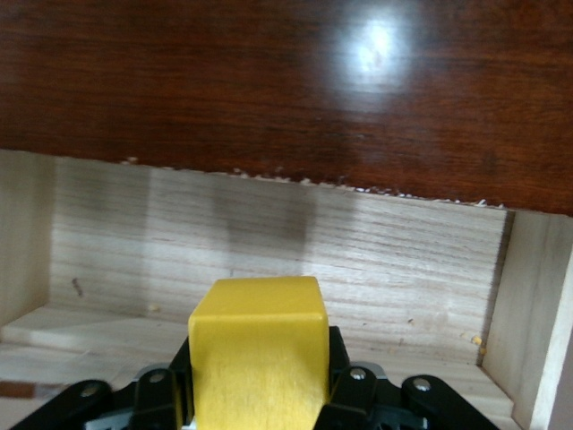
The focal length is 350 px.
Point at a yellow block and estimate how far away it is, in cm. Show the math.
Position in the image: (260, 331)
Edge pixels: (191, 353), (328, 353)
Apparent span = 328 − 191 = 137 px
Physical span ≈ 5.0 cm
Distance from the camera = focal length × physical span / apparent span = 350 × 5.0 / 137 = 12.8 cm
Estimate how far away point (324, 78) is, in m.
0.135
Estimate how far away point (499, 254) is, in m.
0.224
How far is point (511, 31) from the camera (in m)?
0.130
